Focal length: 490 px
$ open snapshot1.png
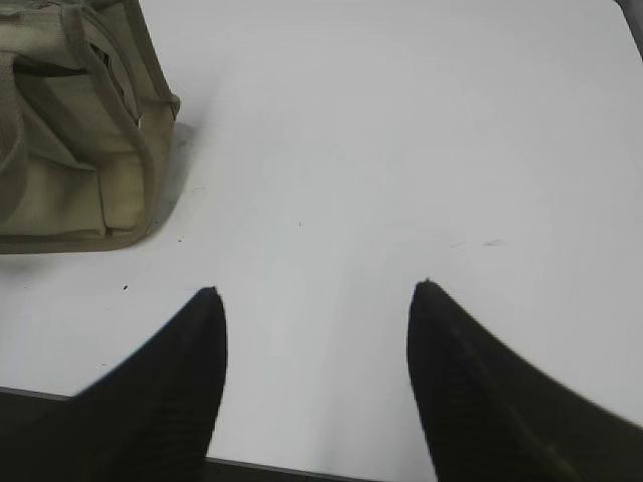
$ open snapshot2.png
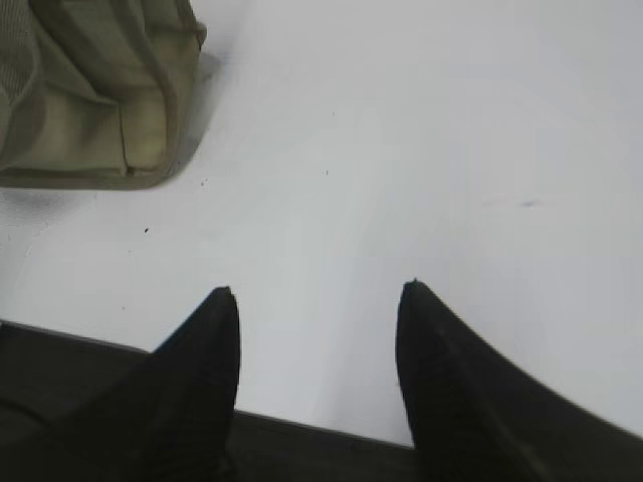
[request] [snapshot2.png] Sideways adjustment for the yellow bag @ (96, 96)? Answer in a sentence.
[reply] The lateral shift required before the jaws line up with the yellow bag @ (96, 96) is 15.2 cm to the left.
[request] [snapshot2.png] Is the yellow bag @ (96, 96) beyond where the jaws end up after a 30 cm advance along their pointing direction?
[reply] Nope.
